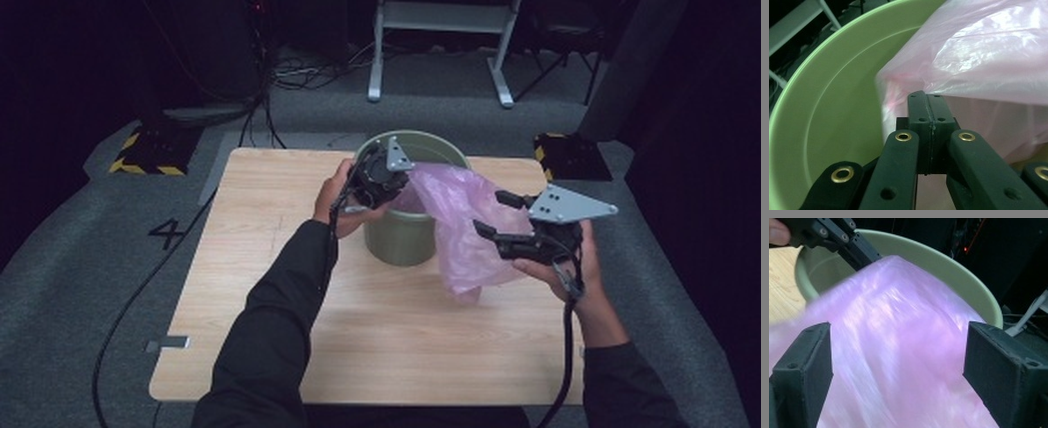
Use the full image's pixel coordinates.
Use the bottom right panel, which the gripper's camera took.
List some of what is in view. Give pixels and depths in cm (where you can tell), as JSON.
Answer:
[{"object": "pink bag", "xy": [892, 355]}, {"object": "green bin", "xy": [955, 268], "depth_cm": 33.9}]

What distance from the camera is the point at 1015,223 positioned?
1.716m

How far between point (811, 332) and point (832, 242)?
13.5 cm

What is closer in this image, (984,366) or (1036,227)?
(984,366)

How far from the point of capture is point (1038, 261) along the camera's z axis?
1.720m

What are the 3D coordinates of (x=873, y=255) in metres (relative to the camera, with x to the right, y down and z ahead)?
(-0.033, -0.063, 0.232)

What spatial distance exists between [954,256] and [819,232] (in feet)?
6.372

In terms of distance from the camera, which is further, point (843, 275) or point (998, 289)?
point (998, 289)

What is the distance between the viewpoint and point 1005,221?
1.784 m

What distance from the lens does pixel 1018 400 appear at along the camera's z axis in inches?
2.97

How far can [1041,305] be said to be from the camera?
6.043ft

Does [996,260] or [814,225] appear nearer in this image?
[814,225]

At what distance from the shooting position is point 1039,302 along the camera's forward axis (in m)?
1.822

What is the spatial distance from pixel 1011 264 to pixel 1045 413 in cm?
178.0

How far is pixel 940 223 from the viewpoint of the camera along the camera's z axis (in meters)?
1.609

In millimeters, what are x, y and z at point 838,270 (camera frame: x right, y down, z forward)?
(-92, -67, 316)

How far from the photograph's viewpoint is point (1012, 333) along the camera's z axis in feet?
6.308
